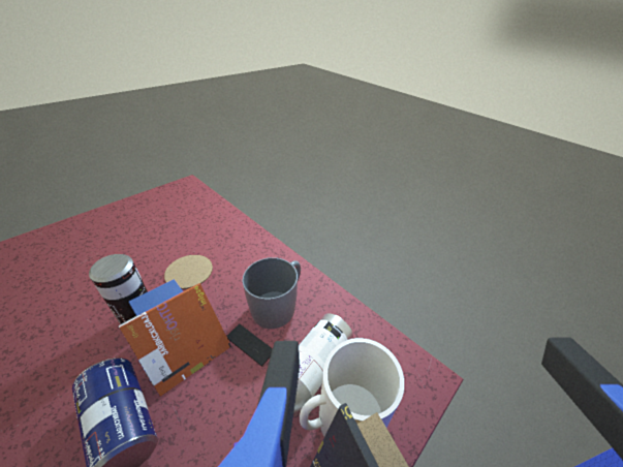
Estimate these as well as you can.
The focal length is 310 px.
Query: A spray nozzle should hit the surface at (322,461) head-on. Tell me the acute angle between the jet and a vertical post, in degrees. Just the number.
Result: 80
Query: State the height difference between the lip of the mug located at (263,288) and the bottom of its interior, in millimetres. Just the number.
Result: 83
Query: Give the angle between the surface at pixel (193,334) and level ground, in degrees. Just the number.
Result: 57
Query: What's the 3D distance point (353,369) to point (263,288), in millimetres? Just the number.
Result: 221
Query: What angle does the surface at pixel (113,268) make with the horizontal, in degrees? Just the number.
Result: 0
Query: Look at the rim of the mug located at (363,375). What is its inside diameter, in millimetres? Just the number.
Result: 82
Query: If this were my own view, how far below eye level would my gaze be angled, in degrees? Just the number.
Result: 41
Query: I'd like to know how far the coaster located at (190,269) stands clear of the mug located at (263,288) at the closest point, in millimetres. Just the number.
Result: 112
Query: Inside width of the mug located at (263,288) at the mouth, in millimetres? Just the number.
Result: 83
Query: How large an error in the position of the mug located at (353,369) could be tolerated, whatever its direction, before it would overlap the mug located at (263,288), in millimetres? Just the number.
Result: 124
